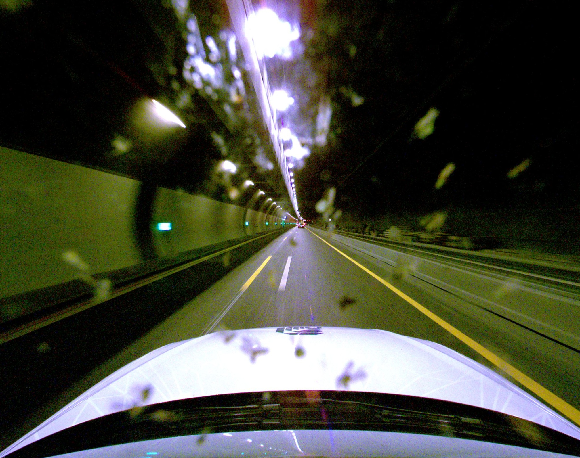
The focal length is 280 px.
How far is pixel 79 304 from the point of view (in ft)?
17.7

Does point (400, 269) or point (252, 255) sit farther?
point (252, 255)

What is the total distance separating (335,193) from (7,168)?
48818mm

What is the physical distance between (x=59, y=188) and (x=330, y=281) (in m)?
7.24

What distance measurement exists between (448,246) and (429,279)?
1221cm

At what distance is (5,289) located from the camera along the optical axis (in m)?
5.71

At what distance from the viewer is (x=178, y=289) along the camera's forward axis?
655cm

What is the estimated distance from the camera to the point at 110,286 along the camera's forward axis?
6.71 m

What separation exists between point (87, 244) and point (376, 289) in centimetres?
806

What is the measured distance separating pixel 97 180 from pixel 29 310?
455 cm

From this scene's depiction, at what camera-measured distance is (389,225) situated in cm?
3321

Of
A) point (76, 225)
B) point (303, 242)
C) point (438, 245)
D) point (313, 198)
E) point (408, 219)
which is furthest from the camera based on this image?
point (313, 198)

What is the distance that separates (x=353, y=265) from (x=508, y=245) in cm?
966

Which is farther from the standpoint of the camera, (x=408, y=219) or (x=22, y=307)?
(x=408, y=219)

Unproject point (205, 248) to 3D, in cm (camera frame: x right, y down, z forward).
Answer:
(-471, 108, 1579)

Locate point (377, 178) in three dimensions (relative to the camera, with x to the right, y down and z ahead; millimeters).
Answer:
(9105, -5189, 28618)

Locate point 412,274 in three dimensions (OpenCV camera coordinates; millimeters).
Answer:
(3525, 1285, 7971)

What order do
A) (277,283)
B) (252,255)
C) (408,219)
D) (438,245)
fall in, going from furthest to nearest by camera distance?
1. (408,219)
2. (438,245)
3. (252,255)
4. (277,283)

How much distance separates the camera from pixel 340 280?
742cm

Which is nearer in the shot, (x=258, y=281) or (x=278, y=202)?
(x=258, y=281)

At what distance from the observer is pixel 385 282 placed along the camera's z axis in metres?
7.12

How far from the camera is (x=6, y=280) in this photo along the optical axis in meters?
5.79

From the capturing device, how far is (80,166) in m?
7.52
